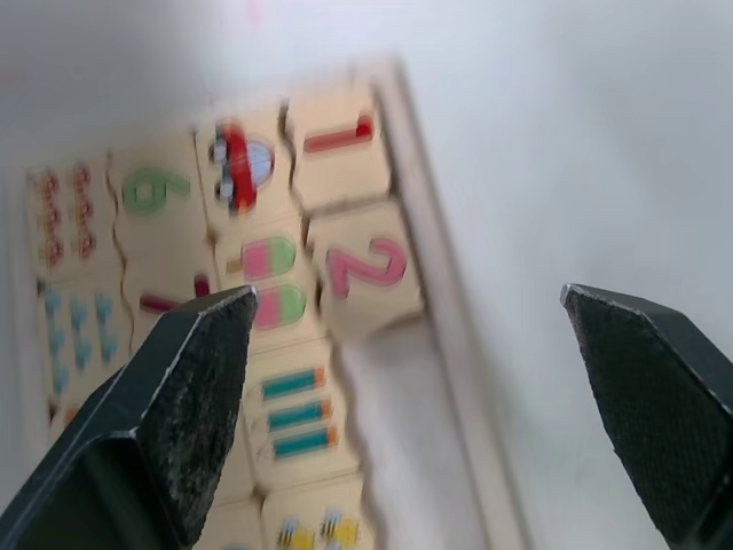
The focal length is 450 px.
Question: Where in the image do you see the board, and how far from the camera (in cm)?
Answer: 288,298, 12.8 cm

